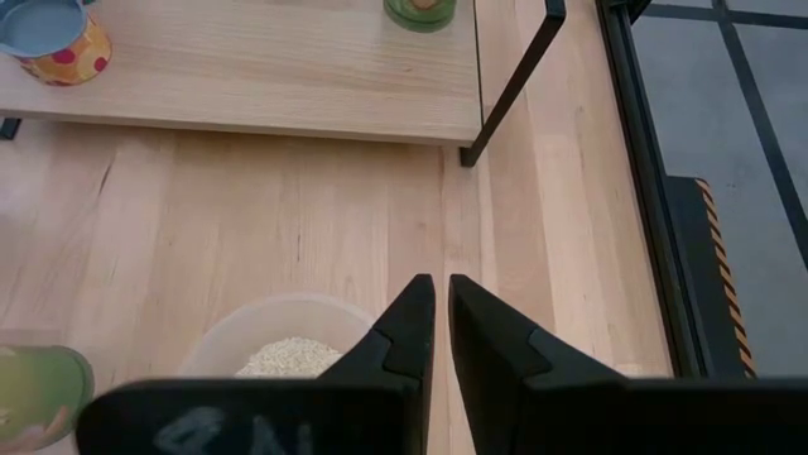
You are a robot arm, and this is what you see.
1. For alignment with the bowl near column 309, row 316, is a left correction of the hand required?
yes
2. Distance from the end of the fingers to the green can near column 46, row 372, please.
28.4 centimetres
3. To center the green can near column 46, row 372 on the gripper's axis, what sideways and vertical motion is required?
left: 23.5 centimetres; down: 11.7 centimetres
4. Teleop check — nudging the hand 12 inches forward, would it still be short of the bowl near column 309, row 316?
no
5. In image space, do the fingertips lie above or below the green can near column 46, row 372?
above
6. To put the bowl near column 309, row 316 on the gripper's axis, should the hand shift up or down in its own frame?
down
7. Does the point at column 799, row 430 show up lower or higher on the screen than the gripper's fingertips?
lower
